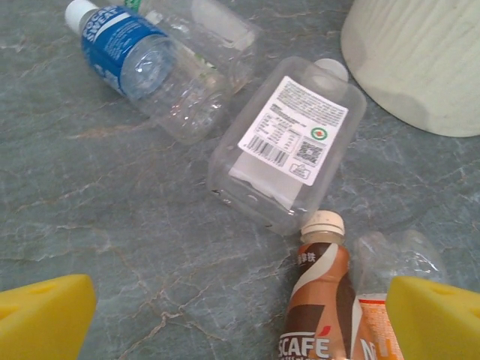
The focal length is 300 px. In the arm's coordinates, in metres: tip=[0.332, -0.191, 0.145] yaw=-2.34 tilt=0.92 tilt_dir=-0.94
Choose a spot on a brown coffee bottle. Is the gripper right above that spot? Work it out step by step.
Brown coffee bottle: at (319, 300)
Going straight down, the gripper lands at: (204, 309)
Gap right in the picture ≈ 0.067 m
Gap up in the picture ≈ 0.002 m
Picture right, in the arm's axes = (cos(yaw), sin(yaw)) = (cos(-2.34), sin(-2.34)) = (-0.696, -0.718)
Picture up, in the arm's axes = (-sin(yaw), cos(yaw)) = (0.718, -0.696)
Move = gap right · picture right + gap up · picture up = 0.067 · (-0.696, -0.718) + 0.002 · (0.718, -0.696) = (-0.045, -0.049) m
Goal = tip + move = (0.332, -0.191) + (-0.045, -0.049) = (0.287, -0.240) m
Distance to move = √((-0.045)² + (-0.049)²) = 0.067 m
Lined up (within 0.02 m)? 0.067 ≥ 0.02, so no
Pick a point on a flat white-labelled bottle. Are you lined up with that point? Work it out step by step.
Flat white-labelled bottle: at (289, 142)
Going straight down, the gripper lands at: (204, 309)
Gap right in the picture ≈ 0.054 m
Gap up in the picture ≈ 0.112 m
Picture right, in the arm's axes = (cos(yaw), sin(yaw)) = (cos(-2.34), sin(-2.34)) = (-0.696, -0.718)
Picture up, in the arm's axes = (-sin(yaw), cos(yaw)) = (0.718, -0.696)
Move = gap right · picture right + gap up · picture up = 0.054 · (-0.696, -0.718) + 0.112 · (0.718, -0.696) = (0.043, -0.117) m
Goal = tip + move = (0.332, -0.191) + (0.043, -0.117) = (0.375, -0.308) m
Distance to move = √(0.043² + (-0.117)²) = 0.125 m
Lined up (within 0.02 m)? 0.125 ≥ 0.02, so no
